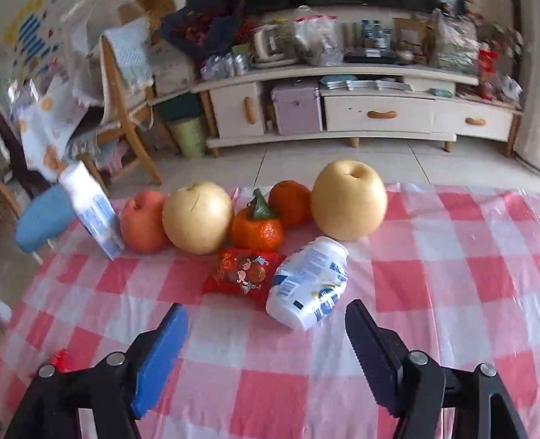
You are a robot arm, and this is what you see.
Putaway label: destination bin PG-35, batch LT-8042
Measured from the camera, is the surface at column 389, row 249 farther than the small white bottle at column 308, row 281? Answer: yes
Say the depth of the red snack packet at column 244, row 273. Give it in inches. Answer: 9.4 inches
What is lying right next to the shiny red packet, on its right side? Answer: A white and blue bottle is lying just to the right of the red packet.
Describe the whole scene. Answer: A table with a pink and white checked cloth holds a group of fruit, a red packet and white and blue containers. Two dark gripper fingers reach in from the bottom of the view. Behind the table is a low white cabinet with various items on top, and a wooden chair stands to the left.
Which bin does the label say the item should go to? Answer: The item should go to bin PG-35.
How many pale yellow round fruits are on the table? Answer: Two pale yellow fruits.
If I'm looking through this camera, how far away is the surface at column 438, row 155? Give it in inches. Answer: 44.8 inches
